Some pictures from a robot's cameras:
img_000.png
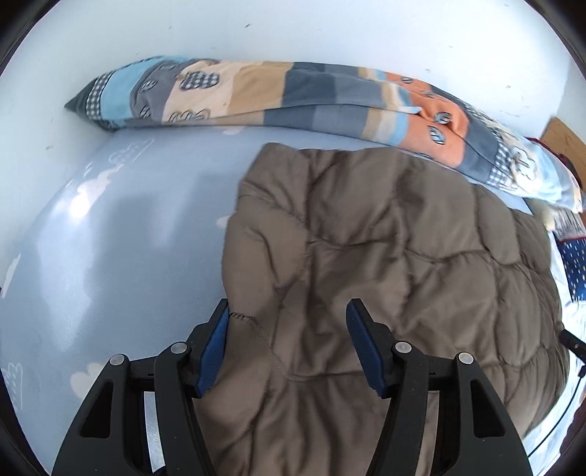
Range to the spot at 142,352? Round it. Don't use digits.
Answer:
Eighteen centimetres.
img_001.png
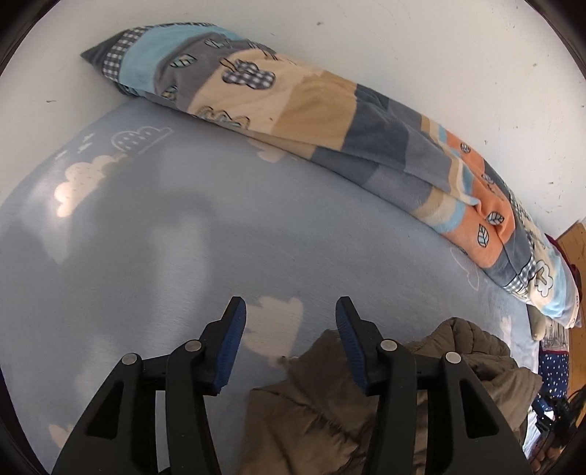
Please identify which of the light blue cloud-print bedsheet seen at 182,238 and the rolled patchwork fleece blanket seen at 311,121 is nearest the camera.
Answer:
The light blue cloud-print bedsheet.
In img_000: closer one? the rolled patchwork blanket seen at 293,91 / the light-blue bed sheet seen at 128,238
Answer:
The light-blue bed sheet.
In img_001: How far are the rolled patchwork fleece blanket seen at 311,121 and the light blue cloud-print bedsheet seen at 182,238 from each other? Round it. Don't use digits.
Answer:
Twenty-eight centimetres.
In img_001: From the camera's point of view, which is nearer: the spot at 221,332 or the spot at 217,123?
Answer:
The spot at 221,332.
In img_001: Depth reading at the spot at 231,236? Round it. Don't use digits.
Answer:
Twenty-eight centimetres.
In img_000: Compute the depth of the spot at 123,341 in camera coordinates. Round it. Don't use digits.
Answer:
Nineteen centimetres.
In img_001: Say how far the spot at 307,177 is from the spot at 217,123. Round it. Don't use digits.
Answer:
Twenty-one centimetres.
